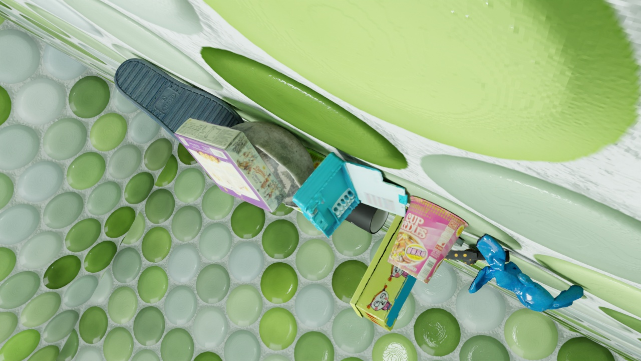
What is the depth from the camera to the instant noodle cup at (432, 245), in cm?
70.8
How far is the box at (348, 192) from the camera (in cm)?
74.0
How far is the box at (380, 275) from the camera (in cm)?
90.4
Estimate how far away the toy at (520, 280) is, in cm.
70.8
